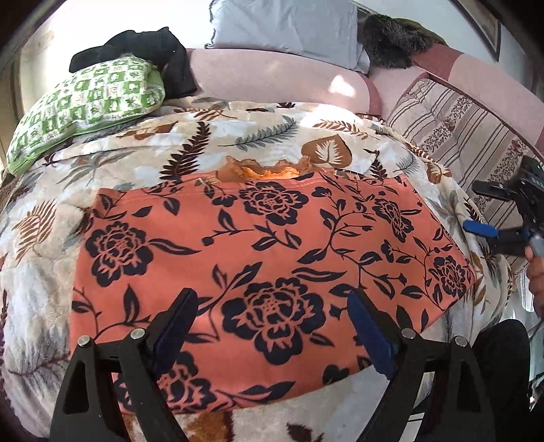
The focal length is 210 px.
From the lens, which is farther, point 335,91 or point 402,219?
point 335,91

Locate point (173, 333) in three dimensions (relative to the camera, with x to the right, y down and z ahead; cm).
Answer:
(-4.2, 4.2, 7.5)

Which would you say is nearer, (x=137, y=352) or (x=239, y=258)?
(x=137, y=352)

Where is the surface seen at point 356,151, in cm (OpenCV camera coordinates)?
(20.4, -19.8, 44.5)

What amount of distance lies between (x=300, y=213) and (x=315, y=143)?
276mm

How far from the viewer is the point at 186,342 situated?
123 millimetres

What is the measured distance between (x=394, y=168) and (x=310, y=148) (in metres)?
0.220

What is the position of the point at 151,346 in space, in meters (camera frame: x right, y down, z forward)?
(-0.045, 0.043, 0.061)

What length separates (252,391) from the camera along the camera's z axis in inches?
4.15

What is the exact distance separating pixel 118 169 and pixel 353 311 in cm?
38.7

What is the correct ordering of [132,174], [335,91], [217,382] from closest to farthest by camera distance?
[217,382] → [132,174] → [335,91]

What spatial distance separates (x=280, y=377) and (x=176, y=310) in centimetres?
8.3

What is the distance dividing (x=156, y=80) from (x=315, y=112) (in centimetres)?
48.1

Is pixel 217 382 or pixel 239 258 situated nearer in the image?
pixel 217 382

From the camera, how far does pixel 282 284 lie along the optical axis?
16.7cm

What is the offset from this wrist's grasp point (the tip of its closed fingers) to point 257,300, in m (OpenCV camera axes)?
(-0.010, 0.017, 0.024)

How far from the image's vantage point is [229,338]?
0.130m

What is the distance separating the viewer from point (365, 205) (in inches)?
10.28

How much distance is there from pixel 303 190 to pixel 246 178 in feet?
0.270

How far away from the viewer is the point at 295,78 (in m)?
0.520

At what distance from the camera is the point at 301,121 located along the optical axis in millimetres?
501

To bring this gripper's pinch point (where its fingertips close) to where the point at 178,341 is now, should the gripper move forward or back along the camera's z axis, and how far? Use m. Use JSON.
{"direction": "back", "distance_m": 0.053}

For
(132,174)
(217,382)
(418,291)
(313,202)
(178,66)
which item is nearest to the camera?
(217,382)

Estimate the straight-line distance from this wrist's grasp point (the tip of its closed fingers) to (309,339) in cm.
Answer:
5.1

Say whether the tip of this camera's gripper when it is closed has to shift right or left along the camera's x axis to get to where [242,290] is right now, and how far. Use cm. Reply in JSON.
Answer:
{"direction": "left", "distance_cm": 2.3}

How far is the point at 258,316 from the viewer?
0.145 meters

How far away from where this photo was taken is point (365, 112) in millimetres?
620
